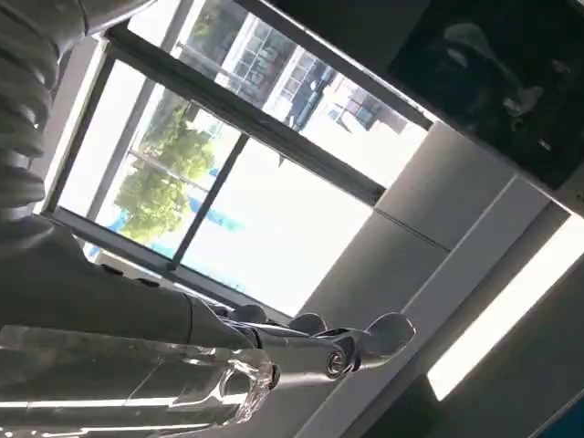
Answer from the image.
(1) Need the camera-distance difference: the spot at pixel (144, 270) minus the ceiling at (463, 196). Use m. Number only.
Solution: 0.37
(2) What is the distance between the camera and the spot at pixel (335, 188) in m? Number only.
Solution: 2.55
(3) What's the camera's distance to the spot at pixel (192, 237) in m? Number only.
Solution: 2.58
(4) Could you check which is nearer to the camera, the spot at pixel (378, 249) or the spot at pixel (502, 309)?
Solution: spot at pixel (502, 309)
